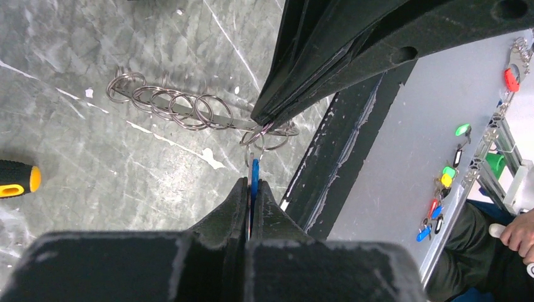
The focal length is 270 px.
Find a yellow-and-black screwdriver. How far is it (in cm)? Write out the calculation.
Pixel: (19, 174)
Edges: (20, 162), (20, 195)
Apparent span = 195 - 162 = 33 px
True span: about 2.5 cm
Distance = focal length * true span / apparent span = 270 * 2.5 / 33 = 20.5 cm
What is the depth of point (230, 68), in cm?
29.8
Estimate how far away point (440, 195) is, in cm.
62.4
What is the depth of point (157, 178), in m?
0.28
